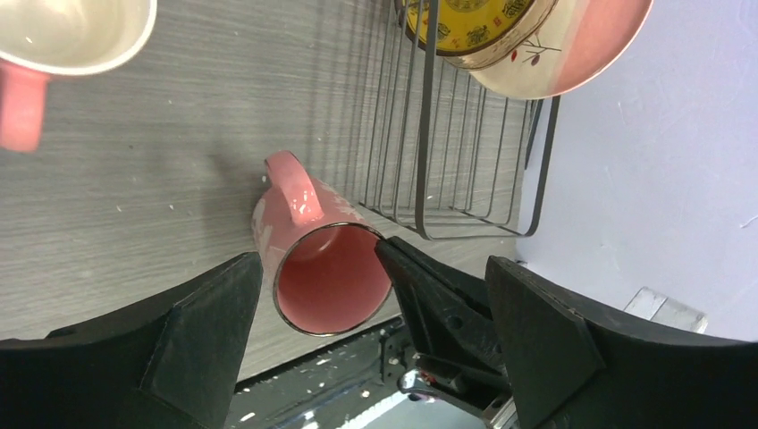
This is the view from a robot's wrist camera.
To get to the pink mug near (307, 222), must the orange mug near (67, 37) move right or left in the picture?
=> Right
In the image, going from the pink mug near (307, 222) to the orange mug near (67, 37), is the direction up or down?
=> Up
